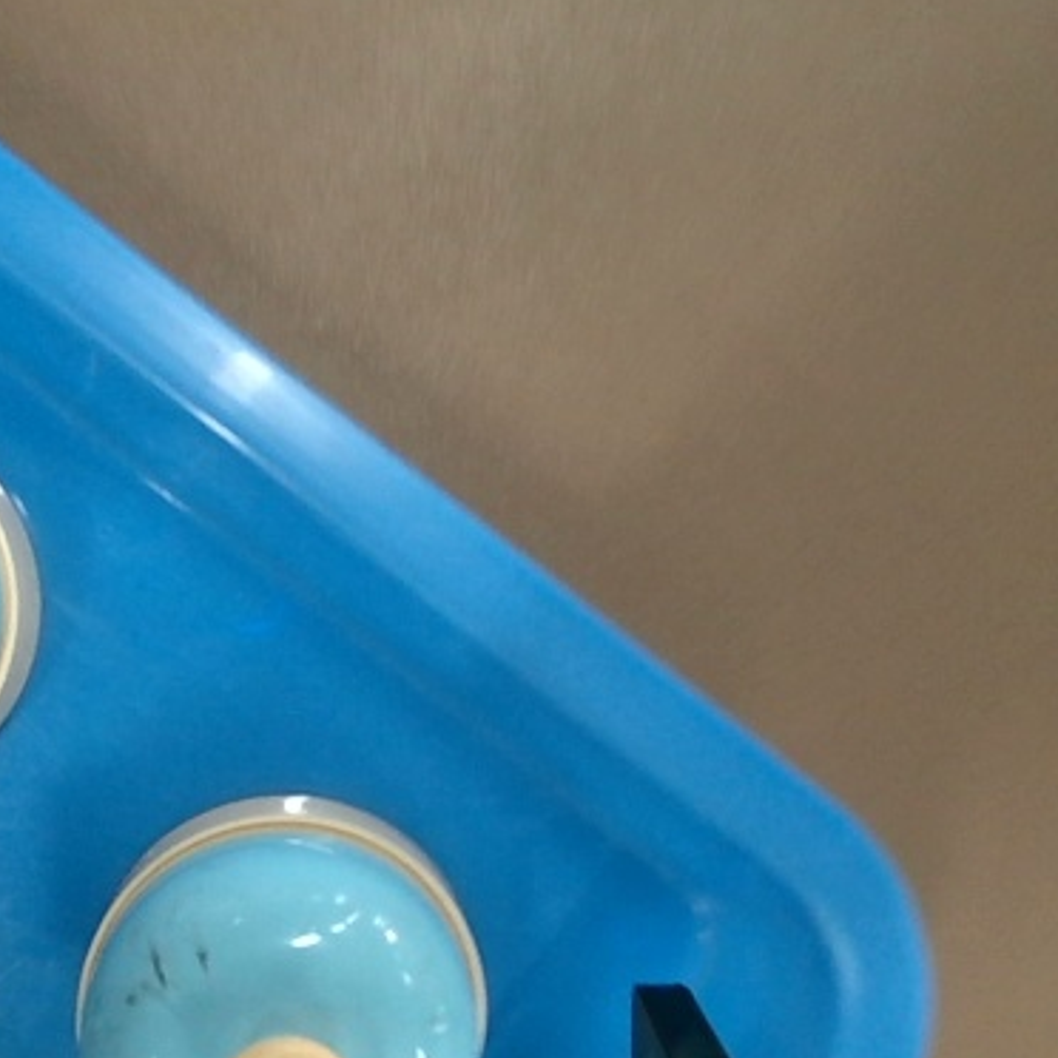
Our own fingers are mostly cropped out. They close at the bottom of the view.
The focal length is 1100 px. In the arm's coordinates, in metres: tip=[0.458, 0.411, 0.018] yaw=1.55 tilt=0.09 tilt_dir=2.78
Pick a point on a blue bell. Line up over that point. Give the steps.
Blue bell: at (282, 1053)
Where the gripper would land: (309, 1008)
Error right in the image ≈ -0.003 m
Error up in the image ≈ 0.001 m
Image right, in the arm's axes = (cos(yaw), sin(yaw)) = (cos(1.55), sin(1.55)) = (0.021, 1.000)
Image up, in the arm's axes = (-sin(yaw), cos(yaw)) = (-1.000, 0.021)
Move = error right × image right + error up × image up = -0.003 × (0.021, 1.000) + 0.001 × (-1.000, 0.021) = (-0.001, -0.003) m
New position = tip + move = (0.458, 0.411) + (-0.001, -0.003) = (0.457, 0.408) m
Length of the move = √((-0.001)² + (-0.003)²) = 0.003 m
Lined up before moving (within 0.02 m)? 0.003 < 0.02, so yes
